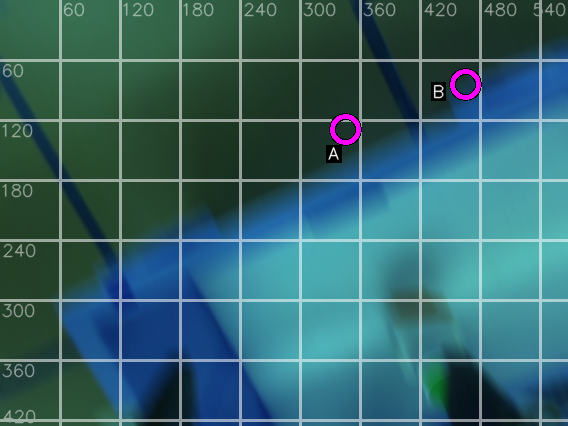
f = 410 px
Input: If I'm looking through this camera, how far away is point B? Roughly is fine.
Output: about 267mm
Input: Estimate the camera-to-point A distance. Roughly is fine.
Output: about 278mm
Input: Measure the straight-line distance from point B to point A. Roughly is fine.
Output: about 82mm
